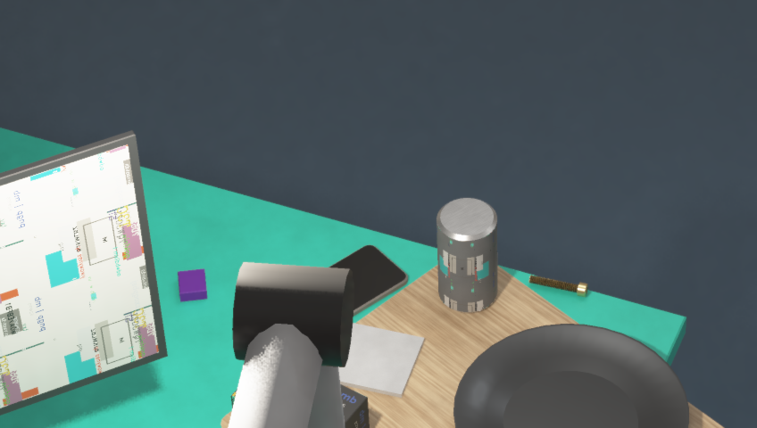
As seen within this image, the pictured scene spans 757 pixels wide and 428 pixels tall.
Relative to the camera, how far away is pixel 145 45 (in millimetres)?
4358

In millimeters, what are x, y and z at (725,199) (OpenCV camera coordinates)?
(576, -24, 4028)

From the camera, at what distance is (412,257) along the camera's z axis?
2764 mm

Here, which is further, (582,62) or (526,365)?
(582,62)

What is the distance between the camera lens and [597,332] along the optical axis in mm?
2644

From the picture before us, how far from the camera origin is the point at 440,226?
262.8 cm

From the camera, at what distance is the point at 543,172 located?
4.089 meters

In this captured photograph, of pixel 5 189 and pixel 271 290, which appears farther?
pixel 5 189

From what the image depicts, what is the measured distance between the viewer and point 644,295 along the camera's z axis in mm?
3880

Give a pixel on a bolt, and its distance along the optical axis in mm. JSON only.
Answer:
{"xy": [561, 285], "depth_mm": 2710}

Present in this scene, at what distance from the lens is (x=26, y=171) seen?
2.236 meters

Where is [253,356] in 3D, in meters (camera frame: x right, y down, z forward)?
(-0.098, 0.112, 1.901)

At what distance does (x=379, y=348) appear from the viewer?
2659mm

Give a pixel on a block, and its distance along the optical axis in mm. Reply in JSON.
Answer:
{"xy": [192, 284], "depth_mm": 2725}

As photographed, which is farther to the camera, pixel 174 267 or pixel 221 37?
pixel 221 37

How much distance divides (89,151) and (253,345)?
41.6 cm

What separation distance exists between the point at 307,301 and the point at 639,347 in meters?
0.799

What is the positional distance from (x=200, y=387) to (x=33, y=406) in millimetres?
181

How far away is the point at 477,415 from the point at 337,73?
1.781 m
